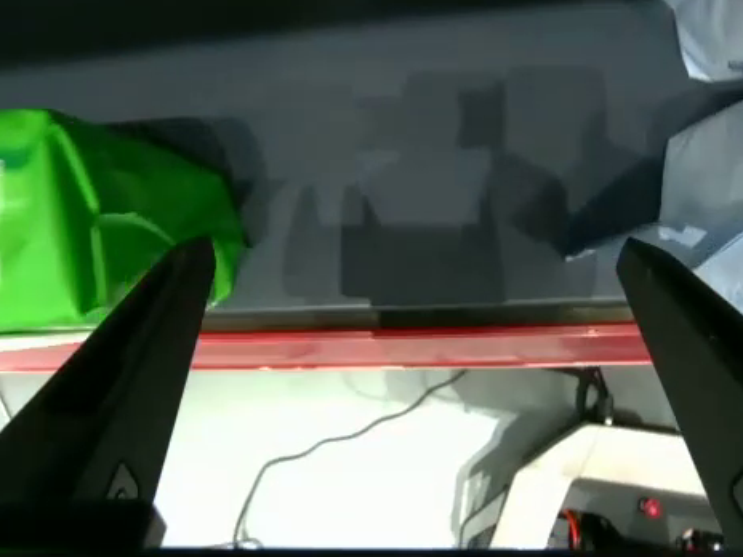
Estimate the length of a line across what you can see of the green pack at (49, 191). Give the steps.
Real size ≈ 6.1 cm
Edges: (43, 110), (60, 330)
Apparent size = √((60 - 43)² + (330 - 110)²) = 221 px
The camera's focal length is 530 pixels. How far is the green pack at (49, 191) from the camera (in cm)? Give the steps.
Depth = focal length × real size / apparent size = 530 × 6.1 / 221 = 14.6 cm
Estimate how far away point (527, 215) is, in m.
0.23
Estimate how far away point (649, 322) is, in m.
0.11
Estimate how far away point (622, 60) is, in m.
0.23
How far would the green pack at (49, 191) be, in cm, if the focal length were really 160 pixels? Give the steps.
Depth = focal length × real size / apparent size = 160 × 6.1 / 221 = 4.4 cm
